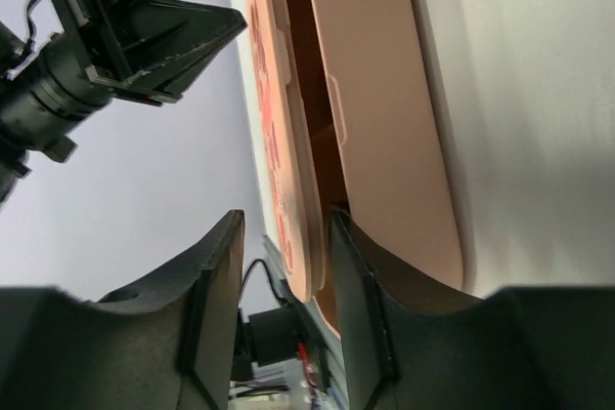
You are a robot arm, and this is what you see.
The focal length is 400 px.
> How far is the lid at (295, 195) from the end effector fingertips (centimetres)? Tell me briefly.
Around 1.0 cm, I'd say.
